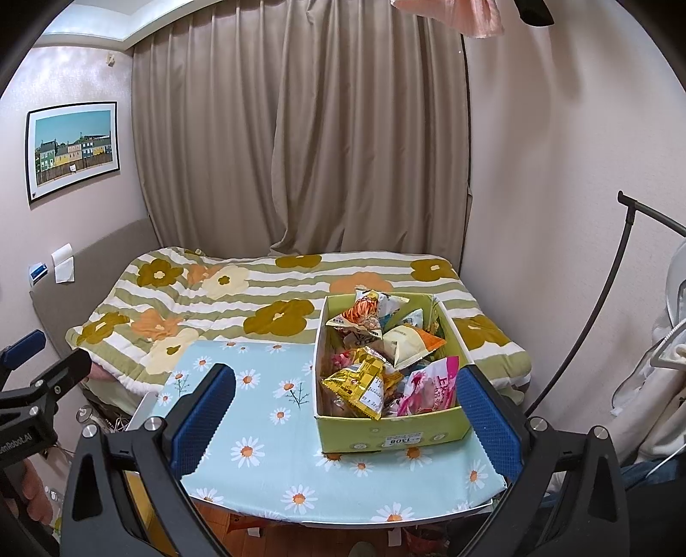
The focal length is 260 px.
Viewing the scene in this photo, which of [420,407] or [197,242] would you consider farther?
[197,242]

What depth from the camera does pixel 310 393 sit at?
507 mm

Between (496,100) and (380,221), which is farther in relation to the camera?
(380,221)

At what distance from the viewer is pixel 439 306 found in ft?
1.783

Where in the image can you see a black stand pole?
(600,300)

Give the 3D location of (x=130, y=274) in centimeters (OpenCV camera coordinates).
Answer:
(-127.5, -11.1, 117.6)

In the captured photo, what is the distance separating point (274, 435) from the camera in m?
0.417

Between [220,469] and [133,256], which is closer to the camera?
[220,469]

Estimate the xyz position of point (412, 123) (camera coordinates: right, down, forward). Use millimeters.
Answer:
(387, -977, 1245)

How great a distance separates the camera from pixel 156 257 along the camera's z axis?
1363mm

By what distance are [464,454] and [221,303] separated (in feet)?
3.805

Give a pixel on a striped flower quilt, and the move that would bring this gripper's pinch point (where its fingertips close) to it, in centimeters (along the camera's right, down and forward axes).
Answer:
(257, 296), offset (-41.8, -2.4, 108.6)

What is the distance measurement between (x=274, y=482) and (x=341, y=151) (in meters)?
1.552

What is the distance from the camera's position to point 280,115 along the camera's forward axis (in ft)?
3.841

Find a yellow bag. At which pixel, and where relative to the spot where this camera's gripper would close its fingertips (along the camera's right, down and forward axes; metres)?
[358, 386], offset (0.017, 0.085, 0.203)

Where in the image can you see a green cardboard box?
(388, 435)

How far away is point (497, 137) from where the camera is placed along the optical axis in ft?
3.084

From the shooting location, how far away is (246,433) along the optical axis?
415 millimetres

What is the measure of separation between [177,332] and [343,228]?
1149 mm

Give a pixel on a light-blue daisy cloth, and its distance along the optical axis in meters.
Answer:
(266, 429), 0.428 meters

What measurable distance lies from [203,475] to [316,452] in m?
0.211

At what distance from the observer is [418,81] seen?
1.082 m

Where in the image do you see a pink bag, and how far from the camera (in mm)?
[431, 388], 346 mm
